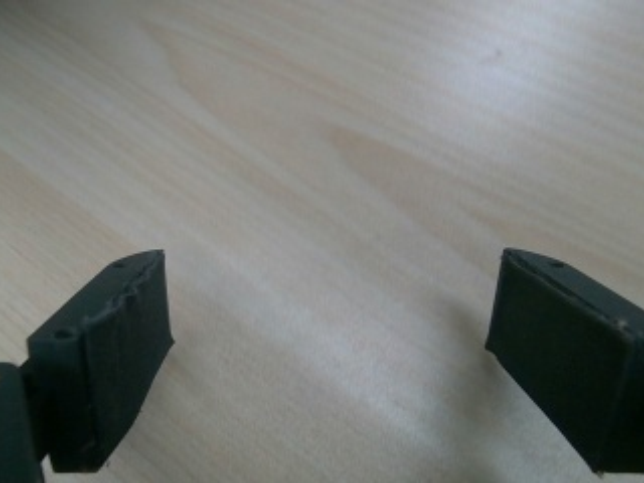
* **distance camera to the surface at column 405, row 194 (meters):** 0.130
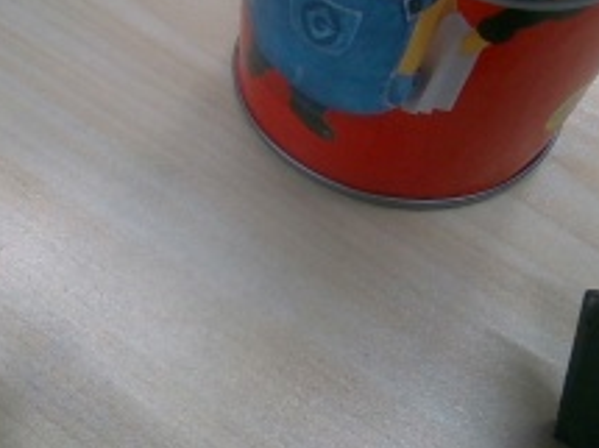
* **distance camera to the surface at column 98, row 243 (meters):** 0.107
